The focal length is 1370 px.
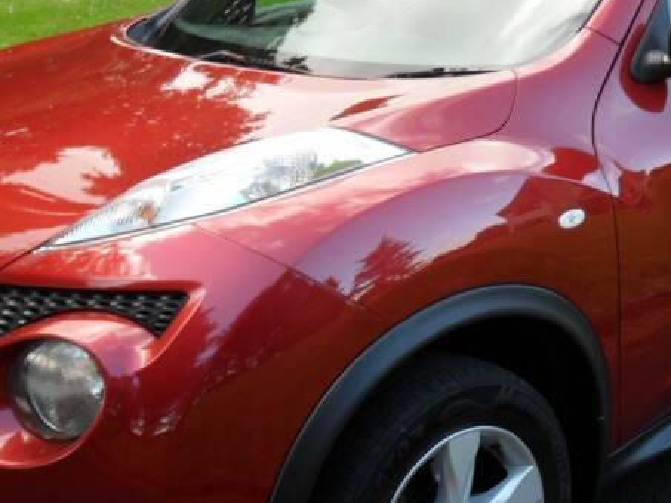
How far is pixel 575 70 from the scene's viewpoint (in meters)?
2.97

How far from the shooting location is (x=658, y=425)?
3.20 m

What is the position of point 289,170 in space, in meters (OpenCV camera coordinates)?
(-0.09, -0.16, 2.65)

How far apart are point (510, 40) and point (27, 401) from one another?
1.38m

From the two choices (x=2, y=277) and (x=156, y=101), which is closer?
(x=2, y=277)

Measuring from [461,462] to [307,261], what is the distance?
568 mm

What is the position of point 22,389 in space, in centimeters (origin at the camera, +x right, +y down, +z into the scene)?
(-54, 24, 243)

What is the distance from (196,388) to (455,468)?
2.08ft

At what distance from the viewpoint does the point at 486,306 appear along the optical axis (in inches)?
105

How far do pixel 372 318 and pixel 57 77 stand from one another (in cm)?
139

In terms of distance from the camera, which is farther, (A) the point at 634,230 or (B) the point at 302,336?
(A) the point at 634,230

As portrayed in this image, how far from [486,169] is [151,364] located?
82 centimetres

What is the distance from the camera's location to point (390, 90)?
9.78 ft

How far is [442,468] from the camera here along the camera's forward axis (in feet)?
8.85

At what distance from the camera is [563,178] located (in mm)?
2838

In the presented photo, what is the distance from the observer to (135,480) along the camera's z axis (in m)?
2.34

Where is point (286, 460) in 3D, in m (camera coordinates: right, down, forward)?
(-0.09, 0.37, 2.42)

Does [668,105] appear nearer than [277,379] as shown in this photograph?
No

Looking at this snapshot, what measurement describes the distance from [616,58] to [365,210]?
2.74 feet

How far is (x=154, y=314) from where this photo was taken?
238 centimetres

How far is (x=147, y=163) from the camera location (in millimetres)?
2765
